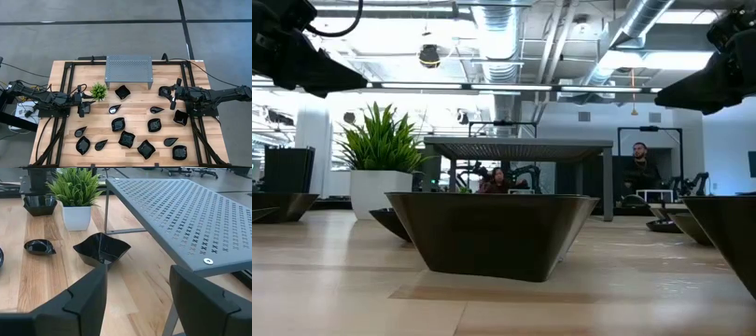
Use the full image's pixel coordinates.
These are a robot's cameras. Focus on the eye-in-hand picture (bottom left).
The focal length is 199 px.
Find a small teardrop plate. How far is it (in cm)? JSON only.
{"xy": [39, 247], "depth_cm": 41.0}
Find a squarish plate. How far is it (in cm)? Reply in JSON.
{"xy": [102, 249], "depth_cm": 41.3}
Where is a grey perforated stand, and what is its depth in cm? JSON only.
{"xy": [205, 219], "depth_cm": 29.7}
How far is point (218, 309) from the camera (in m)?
0.06
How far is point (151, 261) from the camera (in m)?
0.42
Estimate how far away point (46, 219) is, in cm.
54.5
